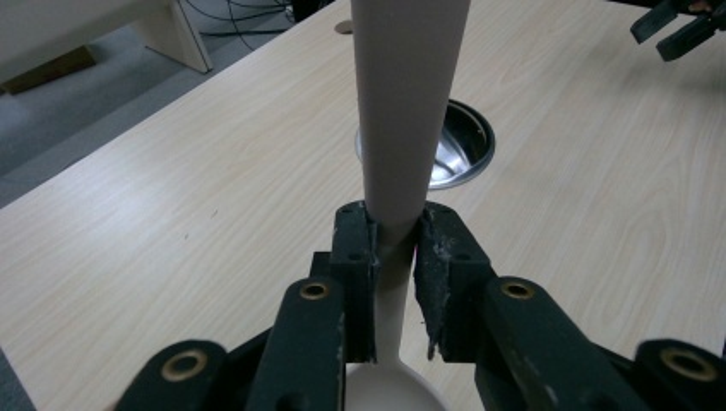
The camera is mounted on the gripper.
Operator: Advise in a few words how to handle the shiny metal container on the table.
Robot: Grasp it gently by the rim.
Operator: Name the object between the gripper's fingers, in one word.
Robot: Spoon
Operator: Can you tell how far point (132,124) is from the camera? Answer in inches. Return JSON.
Robot: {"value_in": 54.9}
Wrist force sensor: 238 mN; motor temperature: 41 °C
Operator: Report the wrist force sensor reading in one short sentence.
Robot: The wrist force sensor reads 238 mN.
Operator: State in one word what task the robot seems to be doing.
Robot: Scooping
